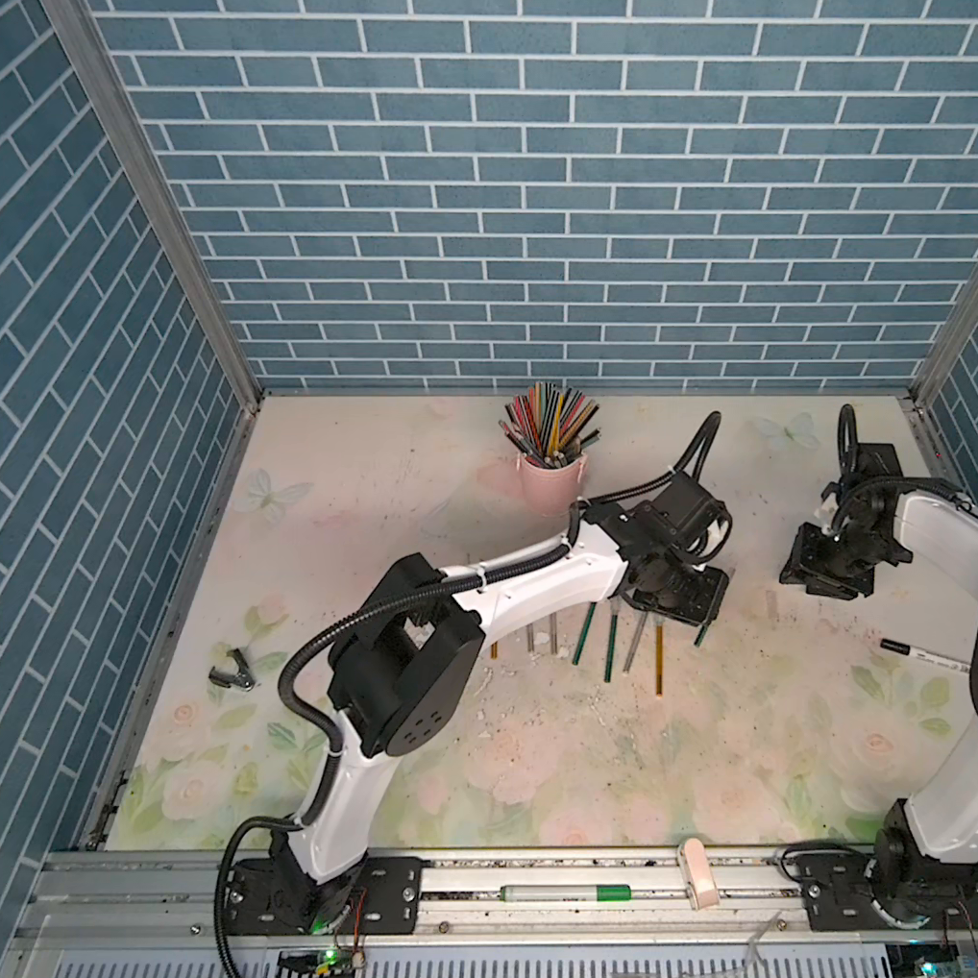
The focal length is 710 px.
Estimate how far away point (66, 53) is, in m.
0.812
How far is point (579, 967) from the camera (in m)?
0.716
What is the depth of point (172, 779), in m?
0.832
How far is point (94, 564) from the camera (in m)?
0.858
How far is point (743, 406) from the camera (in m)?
1.251
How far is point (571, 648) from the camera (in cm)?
93.7
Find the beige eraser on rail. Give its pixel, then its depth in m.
(706, 892), 0.740 m
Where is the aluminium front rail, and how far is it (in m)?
(94, 932), 0.741 m
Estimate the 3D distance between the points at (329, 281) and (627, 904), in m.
0.926
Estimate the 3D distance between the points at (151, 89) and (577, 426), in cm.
68.6
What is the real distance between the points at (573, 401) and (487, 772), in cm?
49.6
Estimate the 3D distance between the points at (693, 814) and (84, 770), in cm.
71.8
